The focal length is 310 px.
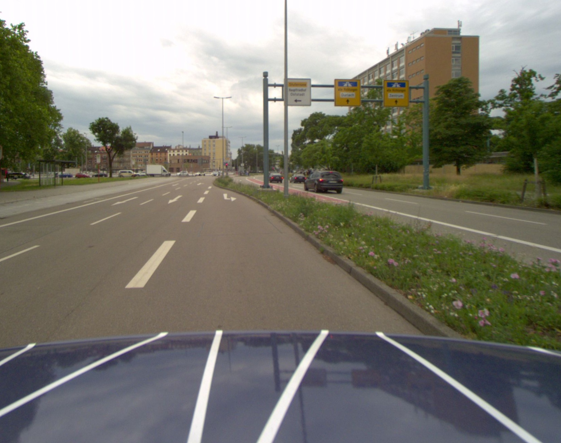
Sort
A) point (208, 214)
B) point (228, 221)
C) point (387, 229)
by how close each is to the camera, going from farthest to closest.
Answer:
point (208, 214), point (228, 221), point (387, 229)

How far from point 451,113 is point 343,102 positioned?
2224 centimetres

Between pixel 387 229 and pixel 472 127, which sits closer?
pixel 387 229

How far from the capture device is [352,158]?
53285mm

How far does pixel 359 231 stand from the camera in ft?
24.8

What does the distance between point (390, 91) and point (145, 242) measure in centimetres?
1912

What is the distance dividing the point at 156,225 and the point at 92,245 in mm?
2870

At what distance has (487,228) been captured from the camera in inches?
418

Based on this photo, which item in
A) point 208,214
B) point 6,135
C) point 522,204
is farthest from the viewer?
point 6,135

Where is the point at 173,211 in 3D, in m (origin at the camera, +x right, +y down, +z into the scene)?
(-4.77, -0.40, 13.14)

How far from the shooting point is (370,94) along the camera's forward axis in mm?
50619

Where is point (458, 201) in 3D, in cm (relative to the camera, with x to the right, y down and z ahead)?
(899, -119, 1861)

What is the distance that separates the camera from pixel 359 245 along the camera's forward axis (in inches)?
246

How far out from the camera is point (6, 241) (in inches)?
291

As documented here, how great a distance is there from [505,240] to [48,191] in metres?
27.2

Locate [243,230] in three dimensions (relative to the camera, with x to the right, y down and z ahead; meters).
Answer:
(-1.16, 0.24, 9.06)

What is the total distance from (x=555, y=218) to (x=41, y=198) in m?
25.7

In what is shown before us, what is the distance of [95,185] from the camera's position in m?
29.5

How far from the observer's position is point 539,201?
48.8 ft

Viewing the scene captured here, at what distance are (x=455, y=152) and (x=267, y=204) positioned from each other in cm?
2947

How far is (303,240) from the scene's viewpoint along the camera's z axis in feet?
24.2

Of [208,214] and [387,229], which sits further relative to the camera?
[208,214]
